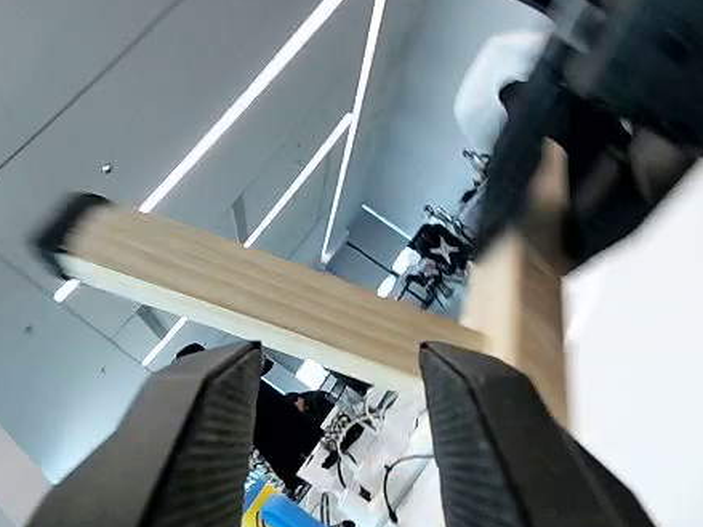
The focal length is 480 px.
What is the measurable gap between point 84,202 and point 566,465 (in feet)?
0.560

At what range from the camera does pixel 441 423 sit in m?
0.085

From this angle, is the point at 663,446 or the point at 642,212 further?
the point at 663,446

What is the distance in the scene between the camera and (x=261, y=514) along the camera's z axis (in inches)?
21.86

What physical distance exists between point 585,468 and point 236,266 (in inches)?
4.89

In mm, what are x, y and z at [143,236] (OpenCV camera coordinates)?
(-72, -9, 167)

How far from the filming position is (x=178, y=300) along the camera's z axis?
0.157 m

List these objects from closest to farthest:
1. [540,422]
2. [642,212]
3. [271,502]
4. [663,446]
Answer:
[540,422]
[642,212]
[663,446]
[271,502]

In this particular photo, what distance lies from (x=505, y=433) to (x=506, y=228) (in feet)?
0.423

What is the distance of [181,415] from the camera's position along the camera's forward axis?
64mm

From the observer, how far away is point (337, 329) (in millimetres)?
154

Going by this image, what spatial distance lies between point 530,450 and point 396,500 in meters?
0.768

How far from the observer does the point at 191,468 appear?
6.2 cm

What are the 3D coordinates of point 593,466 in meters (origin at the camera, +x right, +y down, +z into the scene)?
(0.030, 0.026, 0.060)

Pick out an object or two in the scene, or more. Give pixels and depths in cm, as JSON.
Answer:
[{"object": "crossbar", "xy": [244, 290], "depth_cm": 15.6}]

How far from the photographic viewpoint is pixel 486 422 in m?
0.065

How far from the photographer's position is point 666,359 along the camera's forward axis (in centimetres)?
37.3

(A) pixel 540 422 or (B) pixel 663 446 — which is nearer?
(A) pixel 540 422
